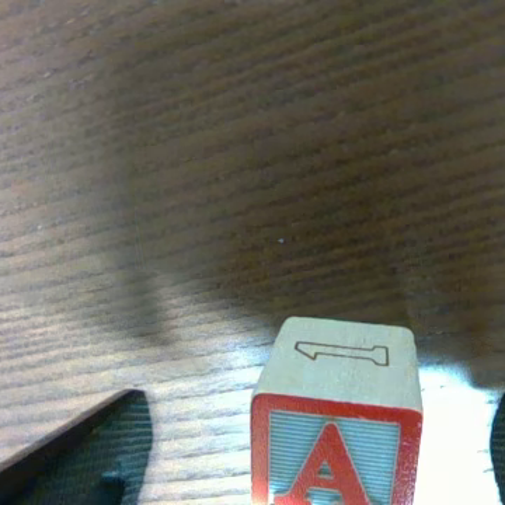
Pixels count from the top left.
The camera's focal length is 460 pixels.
(1) What is the separation between the fingertips and the block? Tell me briefly.
Solution: I'd put it at 2.1 cm.
